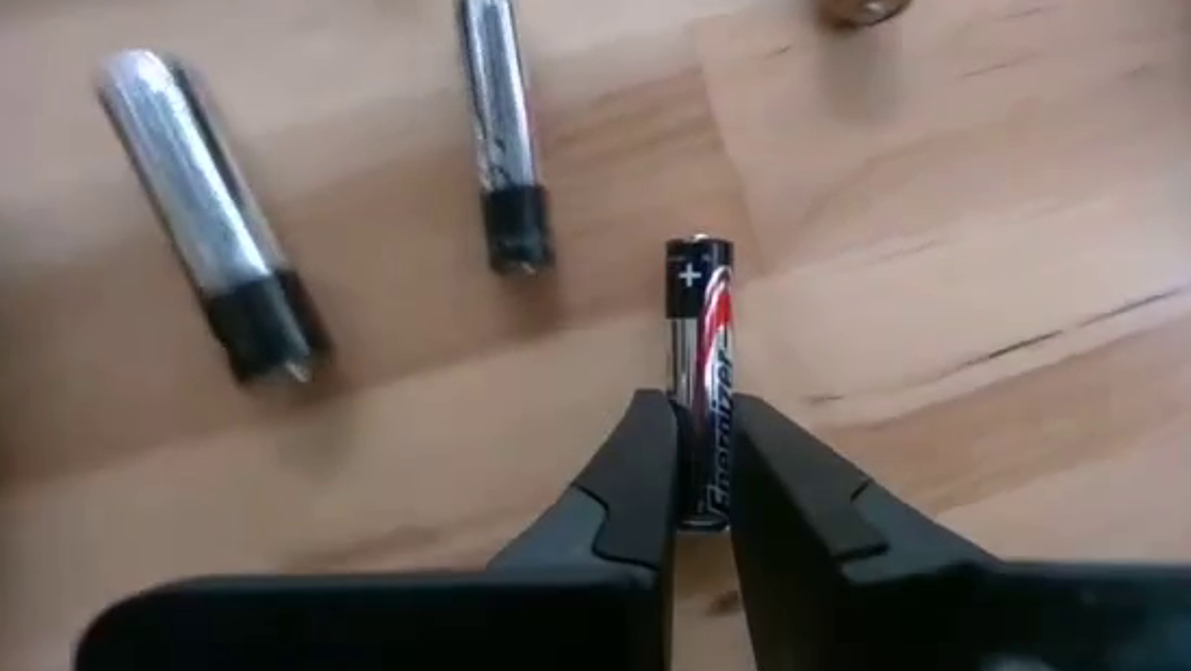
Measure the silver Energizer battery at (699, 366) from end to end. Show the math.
Physical size ≈ 4.0 cm
Edge pixels: (699, 235), (699, 530)
Size in the image = 530 - 235 = 295 px
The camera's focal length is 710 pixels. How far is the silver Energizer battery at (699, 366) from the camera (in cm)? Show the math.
Distance = focal length · physical size / size in the image = 710 · 4.0 / 295 = 9.6 cm
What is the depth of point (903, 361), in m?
0.11
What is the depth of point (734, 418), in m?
0.10
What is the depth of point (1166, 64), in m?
0.11
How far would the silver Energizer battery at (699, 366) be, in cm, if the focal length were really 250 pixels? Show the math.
Distance = focal length · physical size / size in the image = 250 · 4.0 / 295 = 3.4 cm
